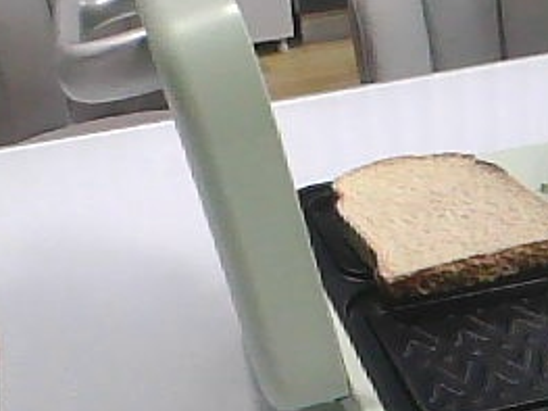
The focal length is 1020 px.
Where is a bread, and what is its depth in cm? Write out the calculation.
Position in the image: (440, 224)
Opposite edges: (352, 238), (542, 200)
Size in pixels = sqrt((542 - 352)^2 + (238 - 200)^2) = 194 px
Physical size ≈ 10.4 cm
Distance from the camera = focal length * physical size / size in pixels = 1020 * 10.4 / 194 = 54.7 cm
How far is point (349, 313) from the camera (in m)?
0.493
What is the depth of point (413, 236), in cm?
52.6
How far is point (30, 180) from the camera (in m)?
0.826
